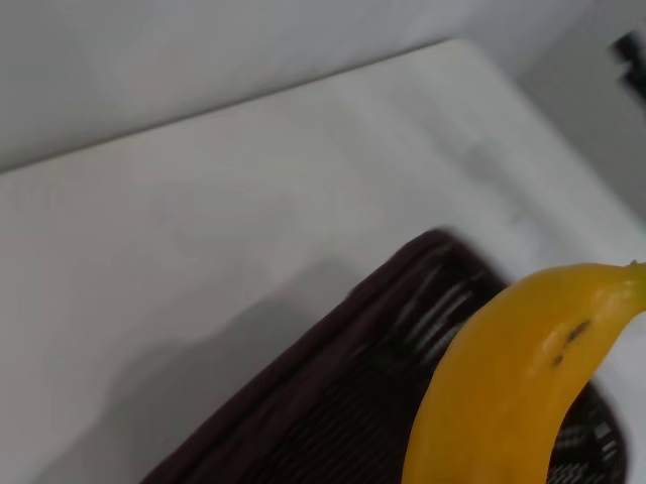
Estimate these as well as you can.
**Which is farther away in this picture, point (56,226) or point (418,206)?
A) point (418,206)
B) point (56,226)**
A) point (418,206)

**So which is further, point (424,130) or point (55,265)?
A) point (424,130)
B) point (55,265)**
A) point (424,130)

**What's the range from the camera to point (179,417)?
A) 17 inches
B) 6 inches
C) 4 inches
D) 10 inches**
A) 17 inches

**Find the distance between point (117,394) and the camera.
A) 31 inches
B) 17 inches**
B) 17 inches

**I need to know if point (17,168) is closer than 28 inches to the camera.
A) Yes
B) No**
A) Yes

